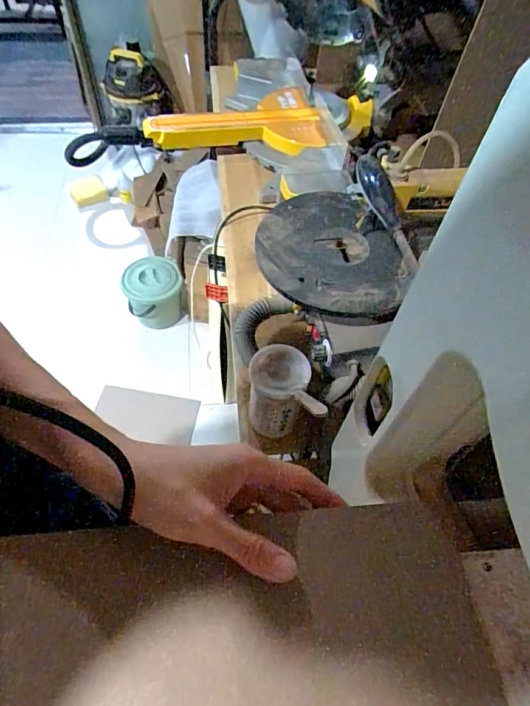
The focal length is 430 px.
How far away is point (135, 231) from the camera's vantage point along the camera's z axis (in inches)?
69.79

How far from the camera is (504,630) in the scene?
0.815 ft

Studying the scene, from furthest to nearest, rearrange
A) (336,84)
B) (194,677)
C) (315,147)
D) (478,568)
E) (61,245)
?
(61,245) > (336,84) > (315,147) > (478,568) > (194,677)

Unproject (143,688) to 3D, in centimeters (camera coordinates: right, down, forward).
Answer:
(-6.3, 17.3, 22.0)

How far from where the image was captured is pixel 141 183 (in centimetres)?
175.7

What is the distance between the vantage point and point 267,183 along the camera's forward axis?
913 millimetres

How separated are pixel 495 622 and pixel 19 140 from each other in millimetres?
2388

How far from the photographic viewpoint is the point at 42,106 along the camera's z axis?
200.5 centimetres

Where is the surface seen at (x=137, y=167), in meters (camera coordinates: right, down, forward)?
(-0.526, -0.760, 1.750)

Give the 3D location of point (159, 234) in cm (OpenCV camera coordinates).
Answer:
(-42.4, -47.8, 171.4)

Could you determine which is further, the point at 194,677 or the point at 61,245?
the point at 61,245

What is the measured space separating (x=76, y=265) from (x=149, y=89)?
78.1 centimetres

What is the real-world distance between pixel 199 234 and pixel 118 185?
1.877 feet

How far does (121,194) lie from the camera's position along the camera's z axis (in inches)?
71.39

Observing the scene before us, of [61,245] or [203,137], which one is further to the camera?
[61,245]

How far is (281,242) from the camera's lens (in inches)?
23.70

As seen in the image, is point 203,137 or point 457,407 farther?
point 203,137

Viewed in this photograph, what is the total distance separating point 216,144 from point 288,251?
0.488 m

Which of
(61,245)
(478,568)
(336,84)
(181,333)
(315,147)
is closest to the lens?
(478,568)

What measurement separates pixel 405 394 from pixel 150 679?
0.215 meters

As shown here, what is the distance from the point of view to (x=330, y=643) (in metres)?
0.235

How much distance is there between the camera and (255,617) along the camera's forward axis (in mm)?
239

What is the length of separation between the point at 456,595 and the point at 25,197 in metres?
2.221
